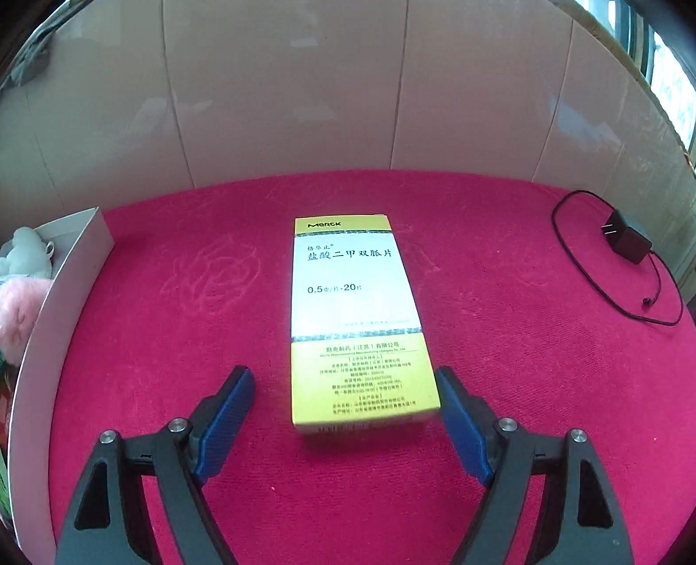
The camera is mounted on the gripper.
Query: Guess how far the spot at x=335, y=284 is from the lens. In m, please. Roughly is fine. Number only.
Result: 0.12
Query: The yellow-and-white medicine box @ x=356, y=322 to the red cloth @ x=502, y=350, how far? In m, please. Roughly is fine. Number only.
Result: 0.09
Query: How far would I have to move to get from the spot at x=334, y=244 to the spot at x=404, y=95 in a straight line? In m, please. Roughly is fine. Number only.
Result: 0.19
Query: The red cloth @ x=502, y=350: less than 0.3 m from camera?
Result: Yes
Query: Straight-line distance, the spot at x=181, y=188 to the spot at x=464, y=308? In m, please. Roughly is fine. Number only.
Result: 0.29
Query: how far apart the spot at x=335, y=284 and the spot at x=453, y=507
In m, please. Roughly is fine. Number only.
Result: 0.12
